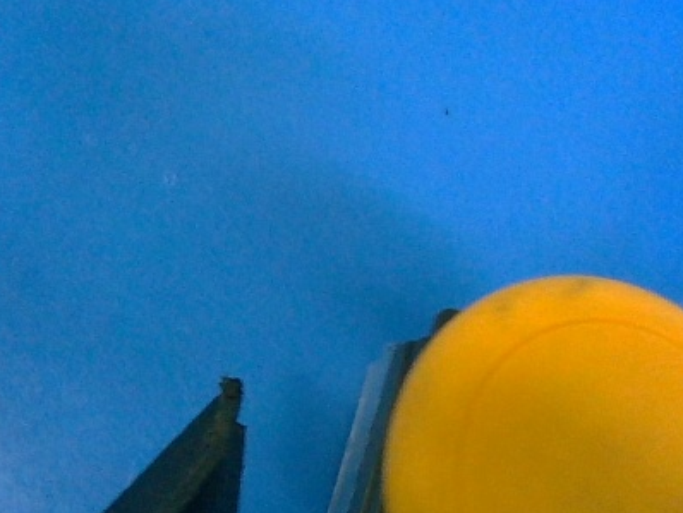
Please tell me the depth of pixel x=433, y=431 as seen from the camera. No need to be exact. Answer: Around 7 cm.
Depth to pixel x=136, y=232, please. No need to be exact. Answer: Roughly 14 cm from the viewpoint.
Checking: how far is pixel x=136, y=232 from pixel x=568, y=47? No need to be exact. Answer: Roughly 11 cm in a straight line.
What's the depth to pixel x=2, y=402? No need to be exact. Answer: Its depth is about 12 cm.
